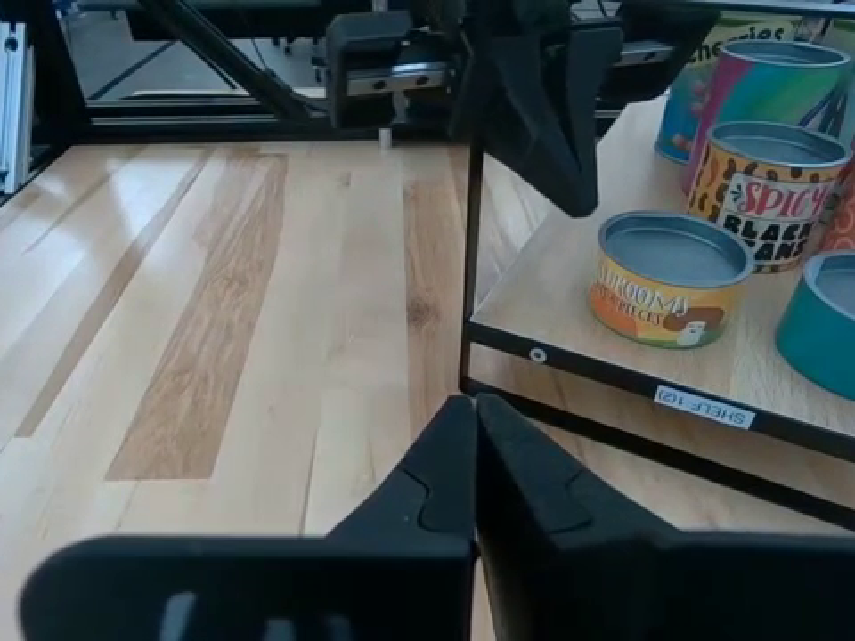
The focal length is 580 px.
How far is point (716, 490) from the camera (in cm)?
25.5
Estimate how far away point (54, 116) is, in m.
0.555
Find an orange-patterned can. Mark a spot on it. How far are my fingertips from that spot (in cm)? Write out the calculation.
Where the fingertips would meet: pixel (469, 423), depth ≈ 10.9 cm
Orange-patterned can: pixel (772, 166), depth ≈ 27.4 cm
Forward = object depth - fingertip depth = 27.4 - 10.9 = 16.5 cm
Right of the fingertips ≈ 16.2 cm
Down from the fingertips ≈ -9.5 cm
Distance = sqrt(forward^2 + right^2 + down^2) = sqrt(16.5^2 + 16.2^2 + (-9.5)^2) = 25.0 cm
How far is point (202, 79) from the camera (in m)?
0.639
